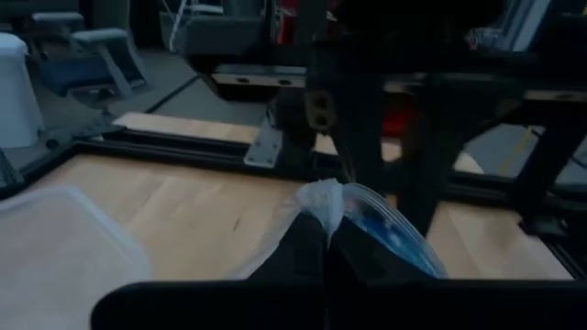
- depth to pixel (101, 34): 1.454 metres.
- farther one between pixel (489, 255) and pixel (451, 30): Pixel (489, 255).
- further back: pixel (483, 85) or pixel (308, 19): Pixel (308, 19).
